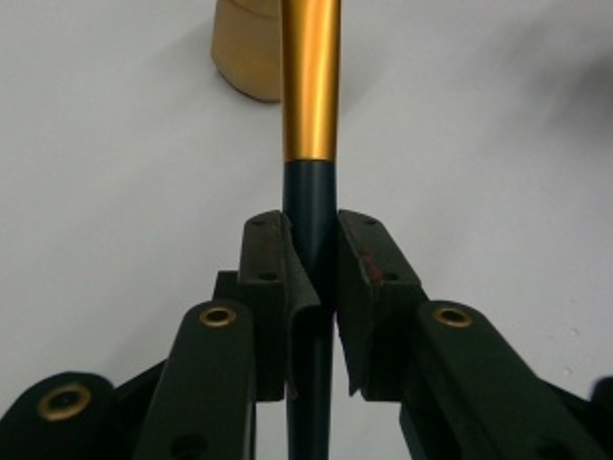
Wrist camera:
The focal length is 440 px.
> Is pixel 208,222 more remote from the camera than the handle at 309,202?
yes
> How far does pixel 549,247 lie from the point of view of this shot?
26.4cm
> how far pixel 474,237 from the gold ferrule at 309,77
20.0cm
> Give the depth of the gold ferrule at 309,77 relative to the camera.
8.7cm
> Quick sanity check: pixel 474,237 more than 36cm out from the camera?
no
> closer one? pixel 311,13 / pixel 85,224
pixel 311,13
